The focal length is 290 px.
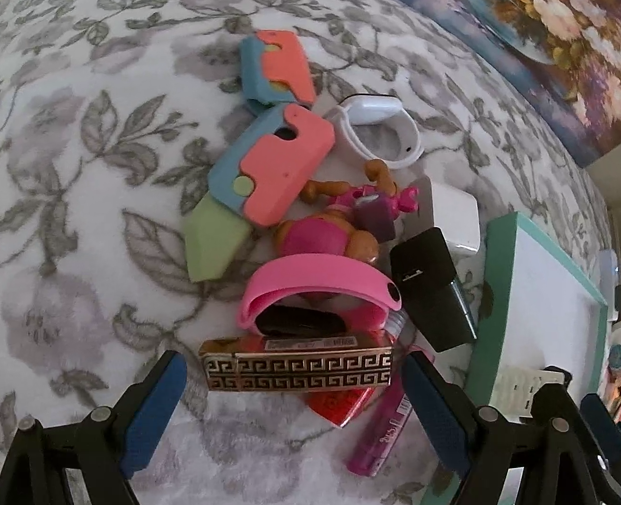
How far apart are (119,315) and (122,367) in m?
0.03

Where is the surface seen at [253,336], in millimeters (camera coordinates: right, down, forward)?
(-25, 37, 122)

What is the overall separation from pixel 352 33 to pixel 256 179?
0.614 ft

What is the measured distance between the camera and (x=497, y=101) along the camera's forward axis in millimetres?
253

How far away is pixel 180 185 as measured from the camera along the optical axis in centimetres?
13.5

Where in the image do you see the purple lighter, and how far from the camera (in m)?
[381,428], 0.133 m

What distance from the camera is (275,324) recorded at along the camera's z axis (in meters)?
0.13

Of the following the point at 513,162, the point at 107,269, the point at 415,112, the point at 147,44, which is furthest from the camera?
the point at 513,162

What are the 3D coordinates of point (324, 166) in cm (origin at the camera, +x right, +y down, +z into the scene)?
(0.8, -4.9, 16.1)

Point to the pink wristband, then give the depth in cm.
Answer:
(322,281), 10.2 cm

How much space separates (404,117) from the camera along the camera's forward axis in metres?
0.16

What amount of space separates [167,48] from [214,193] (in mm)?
131

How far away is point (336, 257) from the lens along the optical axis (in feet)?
0.35

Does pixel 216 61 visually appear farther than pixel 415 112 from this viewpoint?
No

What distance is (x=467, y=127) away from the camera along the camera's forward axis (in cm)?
21.5

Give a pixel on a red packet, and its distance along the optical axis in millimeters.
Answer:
(341, 406), 119 millimeters

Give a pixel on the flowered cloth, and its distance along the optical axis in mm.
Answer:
[57,196], 112 mm

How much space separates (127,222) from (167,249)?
2.6 centimetres

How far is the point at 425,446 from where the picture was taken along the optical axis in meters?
0.15

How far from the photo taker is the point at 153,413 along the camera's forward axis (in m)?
0.07

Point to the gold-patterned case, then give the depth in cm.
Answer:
[298, 371], 10.9 cm

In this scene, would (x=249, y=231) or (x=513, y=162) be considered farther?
(x=513, y=162)
